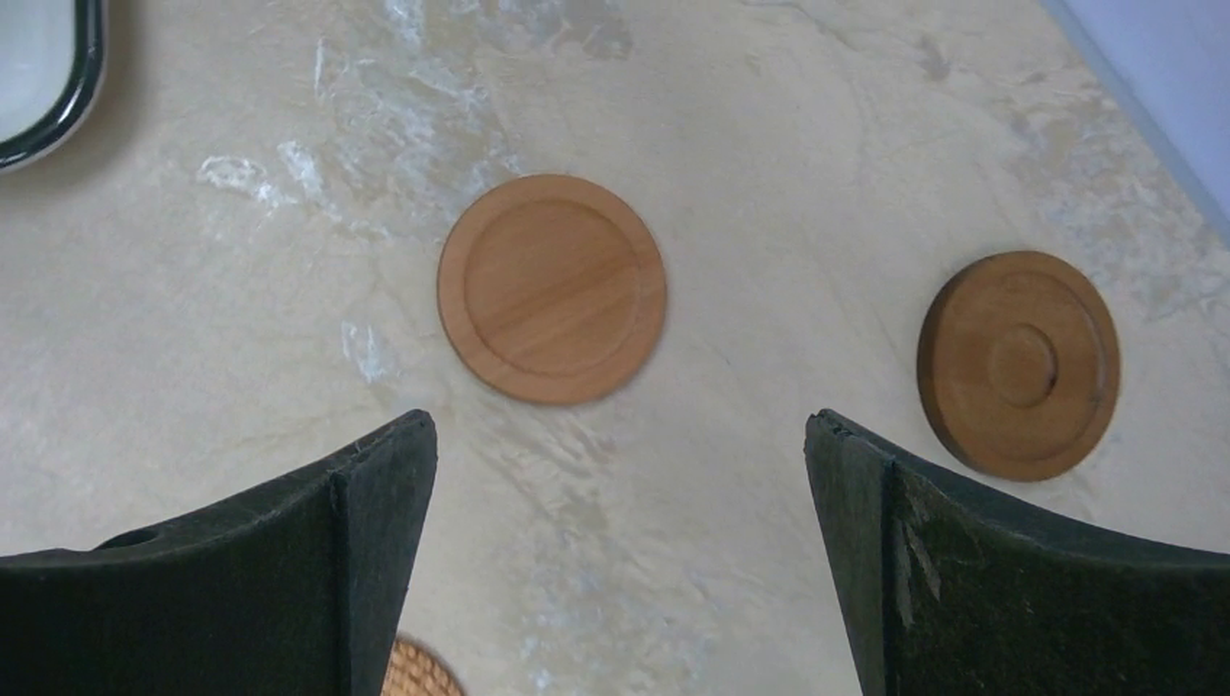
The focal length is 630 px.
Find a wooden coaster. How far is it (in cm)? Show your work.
Location: (1018, 344)
Endpoints: (1018, 253), (1018, 480)
Size in the image = 480 − 253 = 227 px
Actual size ≈ 10.7 cm
Distance from the camera = focal length × actual size / size in the image = 630 × 10.7 / 227 = 29.7 cm
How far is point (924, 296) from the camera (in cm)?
29.4
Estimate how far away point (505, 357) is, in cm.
24.2
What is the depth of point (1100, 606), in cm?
5.8
